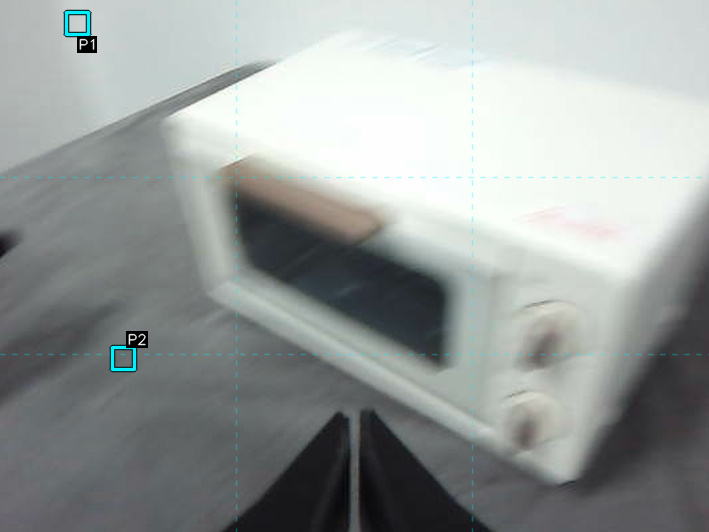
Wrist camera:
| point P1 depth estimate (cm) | 143 |
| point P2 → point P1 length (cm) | 117 |
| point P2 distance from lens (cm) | 56 |
